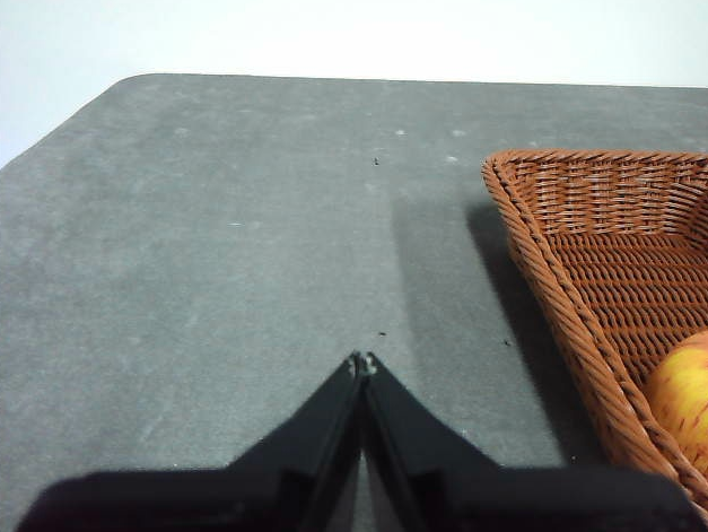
Operator: I want the one farther from the camera, the surface at (317, 168) or the surface at (519, 400).
Robot: surface at (317, 168)
Operator: Tell me the distance from the camera to the surface at (627, 58). Measure in cm.
Robot: 71.9
Operator: distance camera the surface at (540, 432)
Measure in cm.
Robot: 25.2
